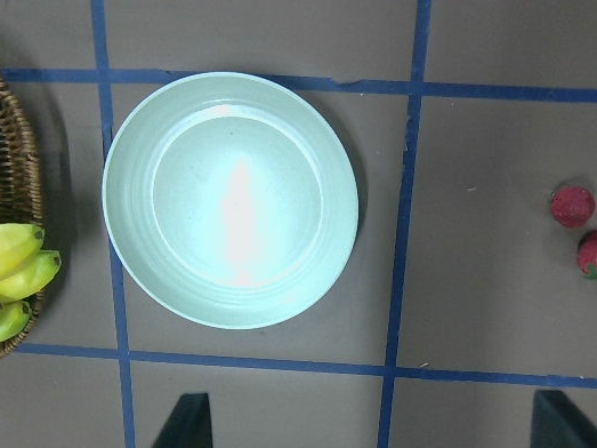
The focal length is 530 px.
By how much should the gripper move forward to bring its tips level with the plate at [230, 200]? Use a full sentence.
The fingertips would draw level with the plate at [230, 200] after a forward move of 283 mm.
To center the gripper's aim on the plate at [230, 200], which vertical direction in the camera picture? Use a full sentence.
Judging by the wrist camera, the tool tip reaches alignment with the plate at [230, 200] by moving up.
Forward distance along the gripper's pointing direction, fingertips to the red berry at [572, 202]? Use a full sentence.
The axial distance from the jaws to the red berry at [572, 202] is 258 mm.
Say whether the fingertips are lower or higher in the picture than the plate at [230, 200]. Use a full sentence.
The fingertips are lower in the picture.
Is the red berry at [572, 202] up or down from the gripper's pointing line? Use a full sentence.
In gripper coordinates, pointing straight at the red berry at [572, 202] requires the gripper to move up.
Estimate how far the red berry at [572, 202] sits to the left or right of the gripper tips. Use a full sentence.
I need to move sideways to line up with the red berry at [572, 202], and the move is 163 mm right.
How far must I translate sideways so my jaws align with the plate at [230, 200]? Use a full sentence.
Lining my fingers up with the plate at [230, 200] takes a sideways move of 100 mm left.
